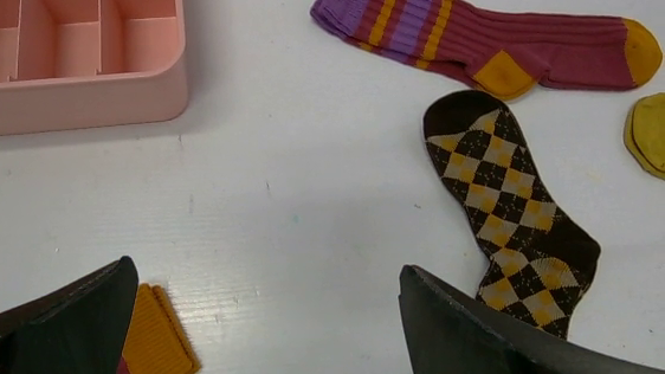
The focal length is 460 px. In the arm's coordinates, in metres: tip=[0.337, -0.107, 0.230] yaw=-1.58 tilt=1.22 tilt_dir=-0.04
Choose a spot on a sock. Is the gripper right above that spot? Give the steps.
Sock: pixel (542, 256)
Where the gripper would land: (255, 334)
Gap right in the image ≈ 0.226 m
Gap up in the image ≈ 0.061 m
Image right, in the arm's axes = (cos(yaw), sin(yaw)) = (cos(-1.58), sin(-1.58)) = (-0.009, -1.000)
Image up, in the arm's axes = (-sin(yaw), cos(yaw)) = (1.000, -0.009)
Move = gap right * image right + gap up * image up = 0.226 * (-0.009, -1.000) + 0.061 * (1.000, -0.009) = (0.059, -0.227) m
Target = tip + move = (0.337, -0.107) + (0.059, -0.227) = (0.396, -0.334) m
Length of the move = sqrt(0.059^2 + (-0.227)^2) = 0.235 m
Lined up (within 0.02 m)? 0.235 >= 0.02, so no
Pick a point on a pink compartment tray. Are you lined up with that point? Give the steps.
Pink compartment tray: pixel (58, 34)
Where the gripper would land: (255, 334)
Gap right in the image ≈ -0.184 m
Gap up in the image ≈ 0.256 m
Image right, in the arm's axes = (cos(yaw), sin(yaw)) = (cos(-1.58), sin(-1.58)) = (-0.009, -1.000)
Image up, in the arm's axes = (-sin(yaw), cos(yaw)) = (1.000, -0.009)
Move = gap right * image right + gap up * image up = -0.184 * (-0.009, -1.000) + 0.256 * (1.000, -0.009) = (0.258, 0.182) m
Target = tip + move = (0.337, -0.107) + (0.258, 0.182) = (0.595, 0.075) m
Length of the move = sqrt(0.258^2 + 0.182^2) = 0.316 m
Lined up (within 0.02 m)? 0.316 >= 0.02, so no
